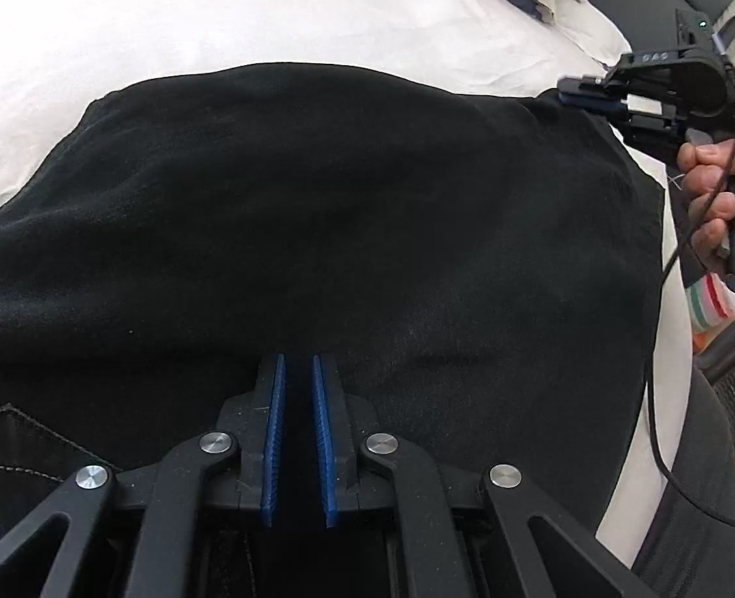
Input: Which lies at the greater depth: the surface at [228, 382] or the surface at [564, 56]?
Output: The surface at [564, 56] sits farther back.
Input: whats closer to the camera the surface at [138, 514] or the surface at [53, 108]
Output: Looks like the surface at [138, 514].
Input: what depth is the surface at [332, 463] at
A rough figure will do.
Output: Close to 8 cm.
Input: Which lies at a shorter distance from the camera: the surface at [630, 112] or the surface at [586, 488]?
Output: The surface at [586, 488].
